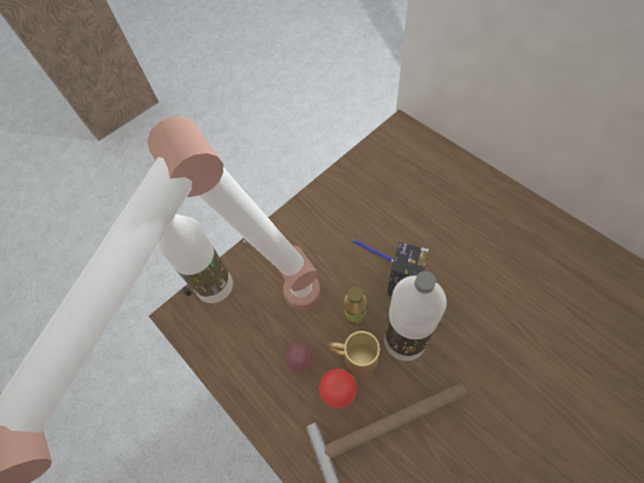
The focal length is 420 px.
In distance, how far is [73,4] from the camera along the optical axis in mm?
2014

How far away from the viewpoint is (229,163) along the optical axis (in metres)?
2.385

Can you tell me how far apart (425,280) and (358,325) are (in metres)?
0.327

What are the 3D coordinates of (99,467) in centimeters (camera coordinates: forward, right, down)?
(166.7, -87.6, 88.7)

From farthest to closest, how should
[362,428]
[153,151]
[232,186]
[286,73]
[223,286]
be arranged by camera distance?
[286,73], [223,286], [362,428], [232,186], [153,151]

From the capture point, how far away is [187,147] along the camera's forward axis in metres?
0.453

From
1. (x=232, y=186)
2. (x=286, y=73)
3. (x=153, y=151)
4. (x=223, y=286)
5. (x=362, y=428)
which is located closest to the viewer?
(x=153, y=151)

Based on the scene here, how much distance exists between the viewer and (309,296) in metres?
0.930

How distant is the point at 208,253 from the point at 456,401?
56.9 cm

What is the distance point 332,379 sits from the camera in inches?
31.88

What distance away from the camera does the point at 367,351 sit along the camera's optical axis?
0.893 meters

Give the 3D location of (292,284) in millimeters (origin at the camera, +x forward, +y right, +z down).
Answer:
(822, -58, 83)

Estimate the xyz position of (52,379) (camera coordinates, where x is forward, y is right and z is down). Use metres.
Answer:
(0.387, -0.246, 0.126)

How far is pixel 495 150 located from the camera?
1.066 meters

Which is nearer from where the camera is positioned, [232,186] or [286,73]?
[232,186]

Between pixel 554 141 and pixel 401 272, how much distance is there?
1.489 feet

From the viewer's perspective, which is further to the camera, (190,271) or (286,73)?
(286,73)

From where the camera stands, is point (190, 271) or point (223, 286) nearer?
point (190, 271)

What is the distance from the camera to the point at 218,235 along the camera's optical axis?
7.068 feet

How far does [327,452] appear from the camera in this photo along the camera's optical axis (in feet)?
2.577

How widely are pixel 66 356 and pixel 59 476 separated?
5.575 feet

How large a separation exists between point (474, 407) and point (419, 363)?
129 mm

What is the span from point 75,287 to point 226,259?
2.026ft
